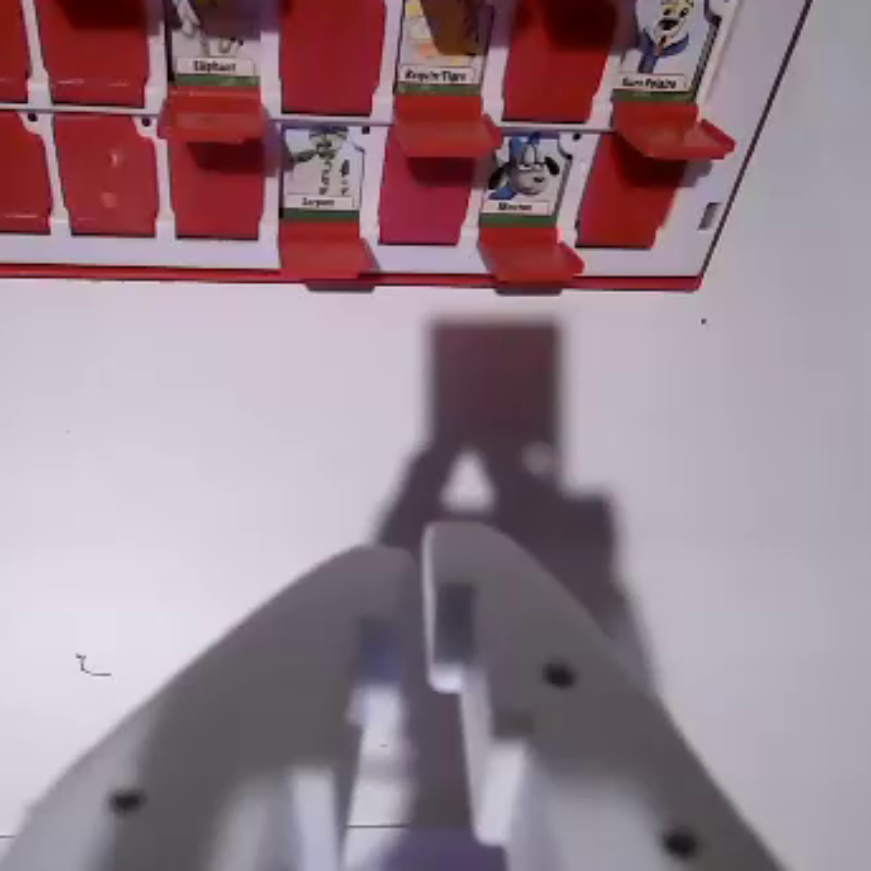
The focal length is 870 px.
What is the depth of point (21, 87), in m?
0.24
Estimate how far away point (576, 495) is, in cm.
29.0
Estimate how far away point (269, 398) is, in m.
0.28
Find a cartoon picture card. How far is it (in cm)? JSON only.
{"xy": [439, 46], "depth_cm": 24.0}
